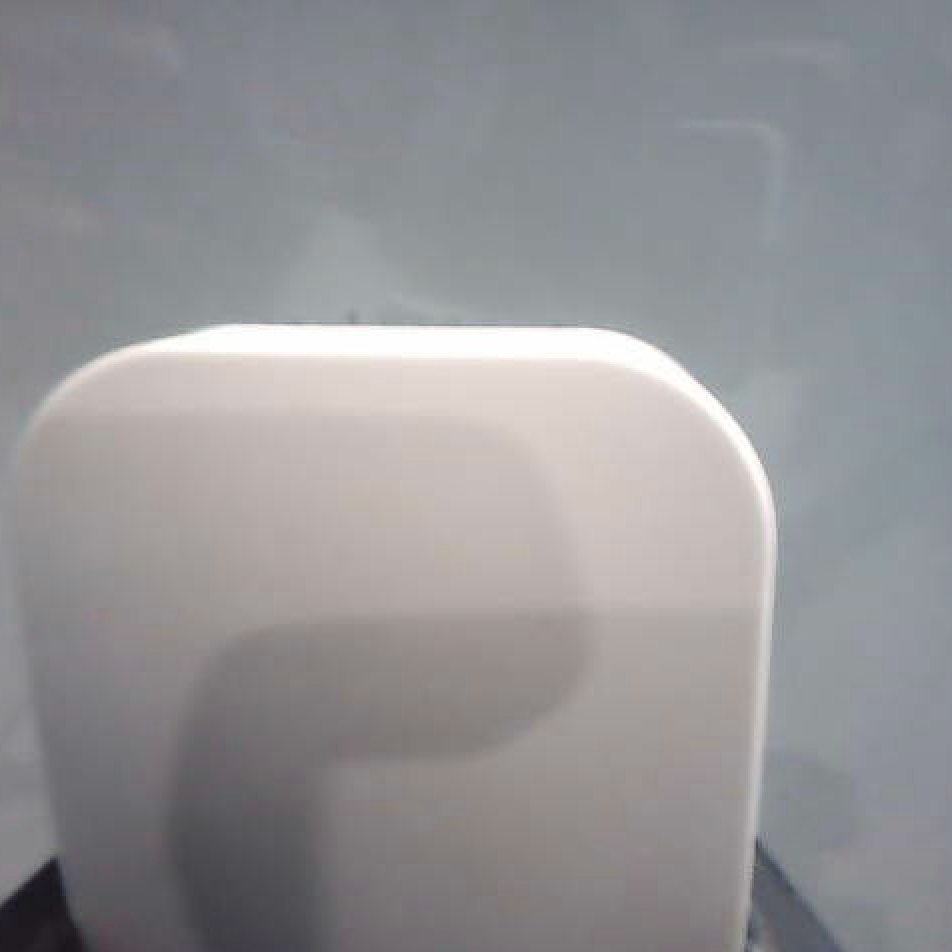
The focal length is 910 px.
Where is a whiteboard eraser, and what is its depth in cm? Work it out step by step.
Pixel: (399, 601)
Endpoints: (27, 643), (769, 643)
Apparent size = 769 - 27 = 742 px
Actual size ≈ 6.3 cm
Distance = focal length * actual size / apparent size = 910 * 6.3 / 742 = 7.7 cm
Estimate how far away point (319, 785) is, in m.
0.082
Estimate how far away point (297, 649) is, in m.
0.079
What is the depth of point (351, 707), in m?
0.080
